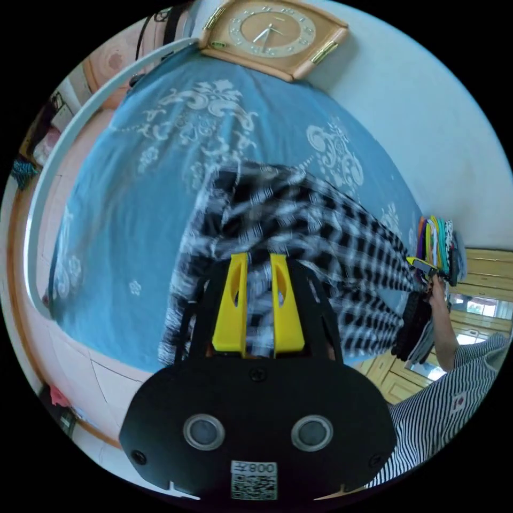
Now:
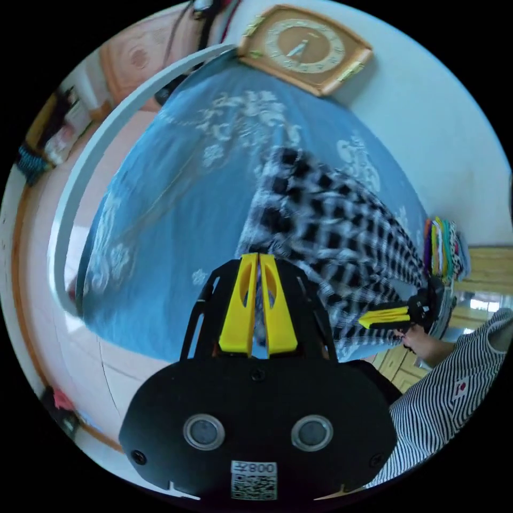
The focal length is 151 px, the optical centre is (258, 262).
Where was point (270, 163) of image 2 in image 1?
[212, 160]
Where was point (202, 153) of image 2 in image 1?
[139, 157]
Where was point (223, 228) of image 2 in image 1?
[154, 237]
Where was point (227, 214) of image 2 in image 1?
[158, 221]
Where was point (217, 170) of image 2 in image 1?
[152, 175]
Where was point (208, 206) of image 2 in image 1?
[140, 214]
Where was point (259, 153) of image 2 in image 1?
[199, 149]
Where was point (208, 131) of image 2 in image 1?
[148, 133]
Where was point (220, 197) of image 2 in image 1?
[152, 204]
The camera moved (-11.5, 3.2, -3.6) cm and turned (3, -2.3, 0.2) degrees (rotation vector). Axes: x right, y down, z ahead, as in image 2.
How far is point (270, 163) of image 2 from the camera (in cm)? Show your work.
In image 1: (212, 160)
Lens distortion: too large to triangulate
Depth ≈ 30.0 cm
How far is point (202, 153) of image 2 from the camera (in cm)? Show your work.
In image 1: (139, 157)
Lens distortion: too large to triangulate
Depth ≈ 26.1 cm
